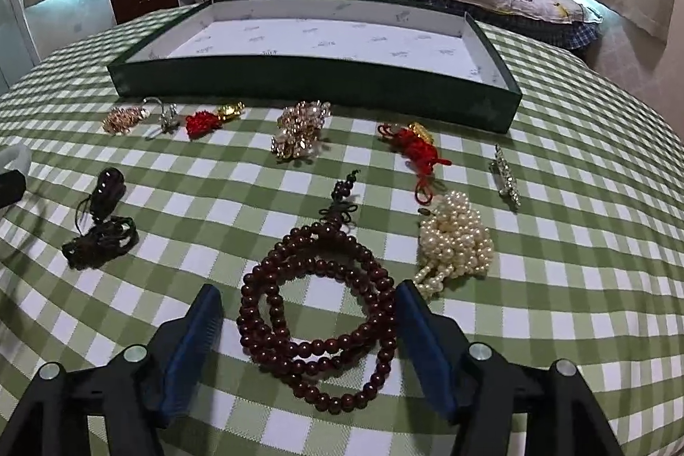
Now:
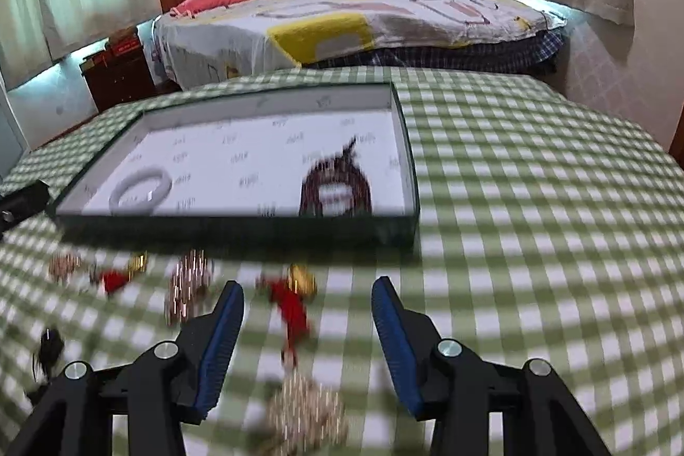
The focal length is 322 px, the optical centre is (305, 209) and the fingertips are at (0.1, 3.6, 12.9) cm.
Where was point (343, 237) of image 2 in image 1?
[446, 111]
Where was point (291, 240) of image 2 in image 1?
[396, 107]
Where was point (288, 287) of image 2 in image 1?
[414, 134]
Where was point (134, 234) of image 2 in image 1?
[218, 89]
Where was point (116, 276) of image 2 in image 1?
[203, 118]
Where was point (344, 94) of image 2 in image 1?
[423, 13]
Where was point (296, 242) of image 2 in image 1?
[402, 110]
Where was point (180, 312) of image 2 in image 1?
[299, 144]
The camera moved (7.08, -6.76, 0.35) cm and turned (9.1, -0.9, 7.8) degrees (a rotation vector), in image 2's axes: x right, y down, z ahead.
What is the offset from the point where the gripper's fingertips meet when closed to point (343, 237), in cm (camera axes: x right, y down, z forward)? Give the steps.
In image 1: (446, 111)
Lens distortion: too large to triangulate
Estimated depth ≈ 19.2 cm
Right of the camera = (x - centre x) × depth / focal length = (343 - 305) × 19.2 / 322 = 2.3 cm
Down from the camera = (y - centre y) × depth / focal length = (237 - 209) × 19.2 / 322 = 1.7 cm
From the fingertips = (right, down, depth) - fingertips = (2.3, 1.7, 19.2) - (0.1, 3.6, 12.9) = (2.2, -1.9, 6.3) cm
Between the fingers? no
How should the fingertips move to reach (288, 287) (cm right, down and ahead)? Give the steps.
In image 1: (414, 134)
Lens distortion: small
Corrected for the turn = (414, 134) rotated by (-9.1, 0.9, -7.8) degrees = (409, 172)
Shift in x = 409 - 288 = 121 px
Pixels from centre = 409 - 305 = 104 px
Depth = (focal length × move right - pixels from centre × move ahead) / shift = (322 × 7.08 - 104 × 0.35) / 121 = (2279.76 - 36.4) / 121 = 2243.36 / 121 = 18.5 cm
Right of the camera = (x - centre x) × depth / focal length = (288 - 305) × 18.5 / 322 = -1.0 cm
Down from the camera = (y - centre y) × depth / focal length = (287 - 209) × 18.5 / 322 = 4.5 cm
From the fingertips = (right, down, depth) - fingertips = (-1.0, 4.5, 18.5) - (0.1, 3.6, 12.9) = (-1.1, 0.9, 5.6) cm
Between the fingers? no
